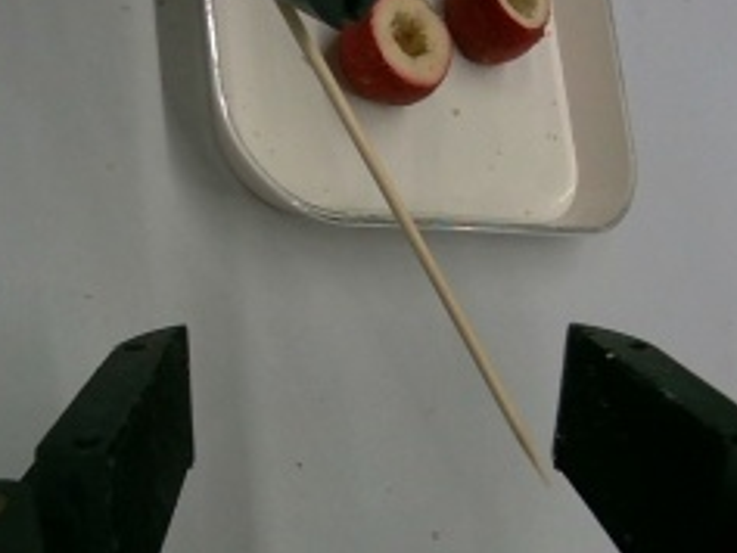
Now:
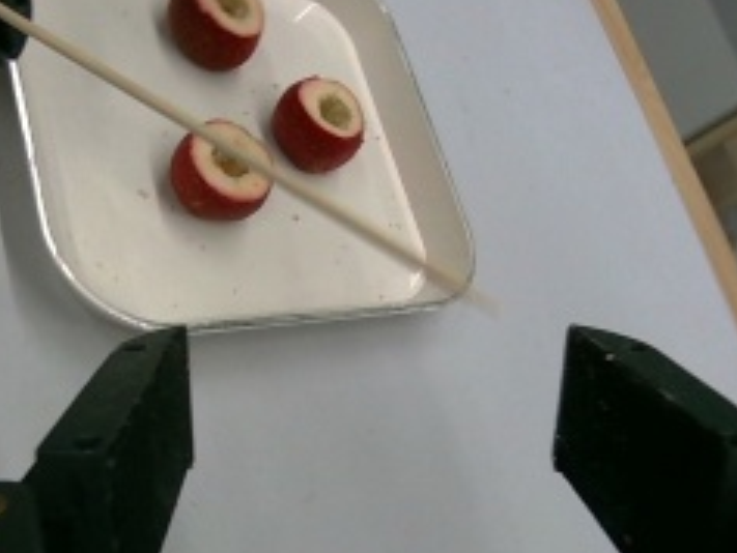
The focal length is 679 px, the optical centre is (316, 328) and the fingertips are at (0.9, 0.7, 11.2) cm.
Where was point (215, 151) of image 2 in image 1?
[394, 22]
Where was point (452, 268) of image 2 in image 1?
[604, 194]
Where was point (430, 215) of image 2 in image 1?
[590, 131]
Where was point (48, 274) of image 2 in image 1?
[205, 135]
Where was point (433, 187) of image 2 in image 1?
[600, 99]
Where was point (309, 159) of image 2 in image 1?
[482, 48]
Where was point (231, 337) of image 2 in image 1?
[379, 233]
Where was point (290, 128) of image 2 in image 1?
[470, 8]
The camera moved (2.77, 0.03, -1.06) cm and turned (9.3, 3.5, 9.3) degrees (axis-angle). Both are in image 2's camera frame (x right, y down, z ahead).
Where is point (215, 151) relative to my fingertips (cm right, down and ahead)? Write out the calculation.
Match in image 1: (394, 22)
Lens distortion: small
Corrected for the turn = (394, 22) rotated by (-9.3, -3.5, -9.3) degrees = (310, 142)
Disparity in x = 310 - 215 = 95 px
Pixels from centre = 310 - 316 = -6 px
Depth = (focal length * move right - pixels from centre * move ahead) / disparity = (679 * 2.77 - (-6) * (-1.06)) / 95 = (1880.83 - 6.36) / 95 = 1874.47 / 95 = 19.7 cm
Right of the camera = (x - centre x) * depth / focal length = (215 - 316) * 19.7 / 679 = -2.9 cm
Down from the camera = (y - centre y) * depth / focal length = (151 - 328) * 19.7 / 679 = -5.1 cm
Offset = (right, down, depth) - fingertips = (-2.9, -5.1, 19.7) - (0.9, 0.7, 11.2) = (-3.8, -5.8, 8.5) cm
Would closing now pinch that exact spot? no
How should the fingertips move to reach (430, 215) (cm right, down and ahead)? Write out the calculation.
Match in image 1: (590, 131)
Lens distortion: small
Corrected for the turn = (590, 131) rotated by (-9.3, -3.5, -9.3) degrees = (509, 213)
Disparity in x = 509 - 430 = 79 px
Pixels from centre = 509 - 316 = 193 px
Depth = (focal length * move right - pixels from centre * move ahead) / disparity = (679 * 2.77 - 193 * (-1.06)) / 79 = (1880.83 - (-204.58)) / 79 = 2085.41 / 79 = 26.4 cm
Right of the camera = (x - centre x) * depth / focal length = (430 - 316) * 26.4 / 679 = 4.4 cm
Down from the camera = (y - centre y) * depth / focal length = (215 - 328) * 26.4 / 679 = -4.4 cm
Offset = (right, down, depth) - fingertips = (4.4, -4.4, 26.4) - (0.9, 0.7, 11.2) = (3.5, -5.1, 15.2) cm
Would closing now pinch that exact spot? no
